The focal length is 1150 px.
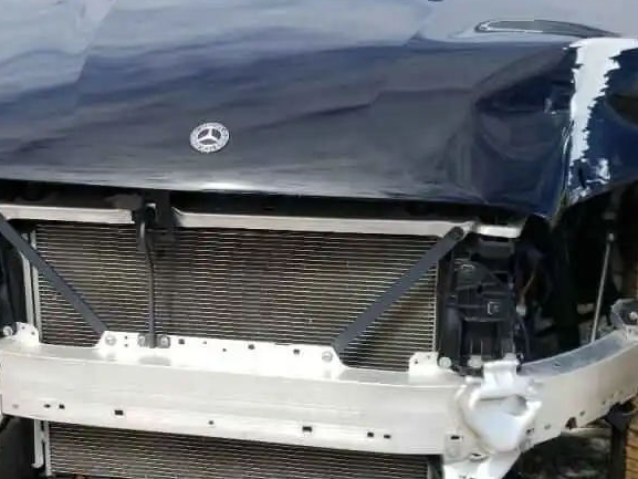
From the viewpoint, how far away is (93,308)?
7.64 ft

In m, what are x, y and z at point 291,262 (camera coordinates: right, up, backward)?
(-0.05, -0.05, -2.24)

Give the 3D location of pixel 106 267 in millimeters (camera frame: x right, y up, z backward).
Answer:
(-429, -56, -2306)

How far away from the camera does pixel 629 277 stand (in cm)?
255

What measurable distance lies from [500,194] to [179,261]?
0.64 meters

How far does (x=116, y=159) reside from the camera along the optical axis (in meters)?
2.16

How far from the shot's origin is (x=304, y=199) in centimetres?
218

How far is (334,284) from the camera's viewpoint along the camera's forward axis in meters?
2.24

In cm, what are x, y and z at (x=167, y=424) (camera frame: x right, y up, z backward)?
(-30, -36, -224)

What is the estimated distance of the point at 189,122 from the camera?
2.22 m

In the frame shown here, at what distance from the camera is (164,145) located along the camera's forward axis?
85.6 inches

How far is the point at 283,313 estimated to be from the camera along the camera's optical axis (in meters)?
2.27

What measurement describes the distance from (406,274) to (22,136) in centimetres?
79

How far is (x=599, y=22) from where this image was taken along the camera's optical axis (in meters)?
2.53

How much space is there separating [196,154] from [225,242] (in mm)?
202

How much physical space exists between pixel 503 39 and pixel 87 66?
34.2 inches

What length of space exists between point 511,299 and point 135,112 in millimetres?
807

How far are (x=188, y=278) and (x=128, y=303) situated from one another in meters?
0.15
